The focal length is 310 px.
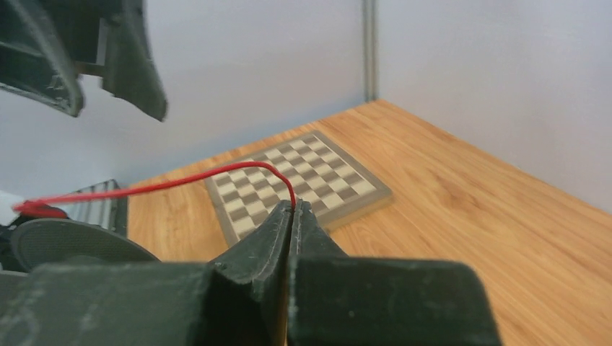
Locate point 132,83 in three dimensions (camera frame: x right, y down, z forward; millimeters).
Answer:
(-122, -63, 219)

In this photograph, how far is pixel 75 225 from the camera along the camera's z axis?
30.5 centimetres

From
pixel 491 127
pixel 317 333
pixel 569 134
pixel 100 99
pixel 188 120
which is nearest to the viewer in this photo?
pixel 317 333

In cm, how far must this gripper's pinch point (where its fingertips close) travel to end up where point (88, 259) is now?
30.1

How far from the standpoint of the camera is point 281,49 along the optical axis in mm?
753

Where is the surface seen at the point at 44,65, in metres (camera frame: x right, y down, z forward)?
(-0.137, -0.056, 0.163)

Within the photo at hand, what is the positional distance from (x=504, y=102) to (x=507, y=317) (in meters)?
0.375

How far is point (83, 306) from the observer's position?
0.103 feet

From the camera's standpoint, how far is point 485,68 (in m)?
0.567

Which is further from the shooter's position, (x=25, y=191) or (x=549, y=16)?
(x=25, y=191)

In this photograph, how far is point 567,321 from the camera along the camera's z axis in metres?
0.355

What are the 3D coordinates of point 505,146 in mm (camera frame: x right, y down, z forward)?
(387, -47, 585)

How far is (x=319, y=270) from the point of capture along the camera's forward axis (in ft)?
0.110

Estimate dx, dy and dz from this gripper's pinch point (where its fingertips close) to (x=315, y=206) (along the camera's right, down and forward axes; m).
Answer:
(0.028, 0.043, 0.385)

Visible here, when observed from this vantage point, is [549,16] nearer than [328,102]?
Yes

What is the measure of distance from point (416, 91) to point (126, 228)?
71.5cm

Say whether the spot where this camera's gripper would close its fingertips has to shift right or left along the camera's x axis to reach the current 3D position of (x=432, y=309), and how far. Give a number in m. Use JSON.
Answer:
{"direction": "right", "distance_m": 0.019}

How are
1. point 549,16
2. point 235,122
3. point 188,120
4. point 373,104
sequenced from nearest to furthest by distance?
point 549,16, point 188,120, point 235,122, point 373,104

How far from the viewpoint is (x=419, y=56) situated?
0.706m

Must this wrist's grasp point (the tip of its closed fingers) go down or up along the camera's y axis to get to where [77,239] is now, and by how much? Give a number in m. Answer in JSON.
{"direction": "down", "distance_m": 0.053}

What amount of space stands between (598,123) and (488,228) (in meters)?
0.210

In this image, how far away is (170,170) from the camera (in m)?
0.787

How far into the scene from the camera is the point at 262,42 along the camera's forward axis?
0.726m

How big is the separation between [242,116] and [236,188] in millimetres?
256

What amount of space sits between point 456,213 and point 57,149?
0.806 m
